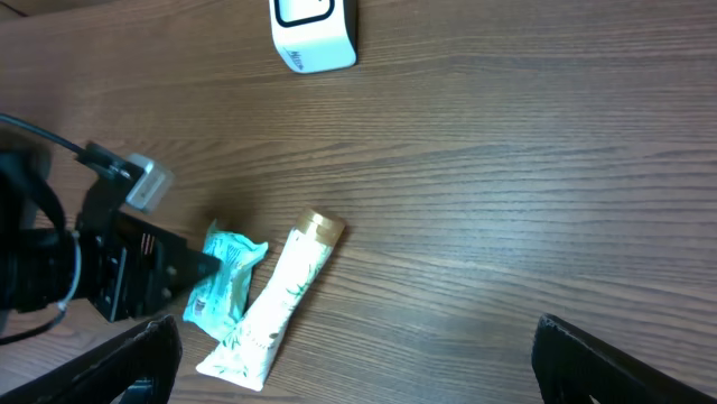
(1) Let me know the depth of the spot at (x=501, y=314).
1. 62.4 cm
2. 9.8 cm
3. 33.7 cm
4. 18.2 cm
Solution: 3. 33.7 cm
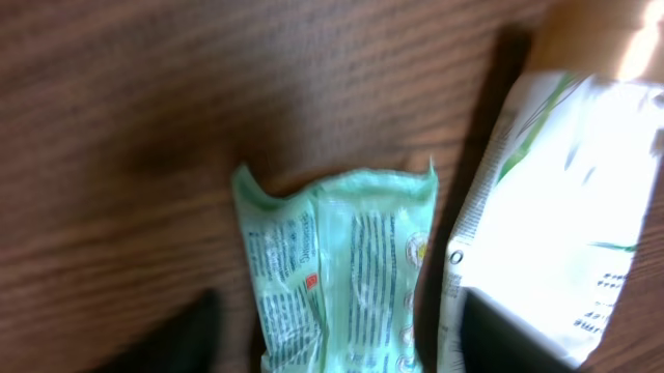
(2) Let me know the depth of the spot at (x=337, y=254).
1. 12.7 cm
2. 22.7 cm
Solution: 1. 12.7 cm
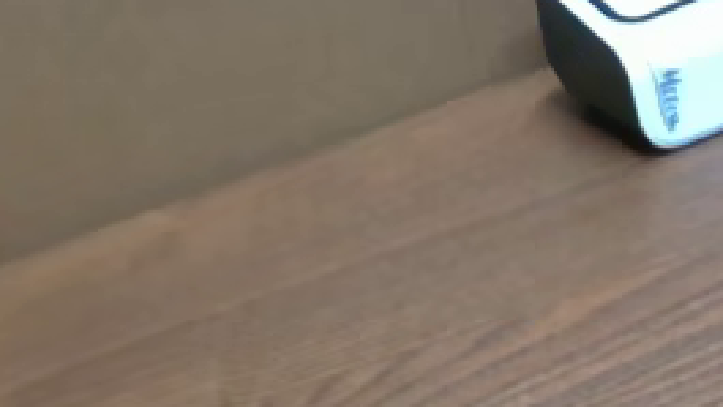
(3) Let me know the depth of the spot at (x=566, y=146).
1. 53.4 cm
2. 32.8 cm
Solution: 1. 53.4 cm
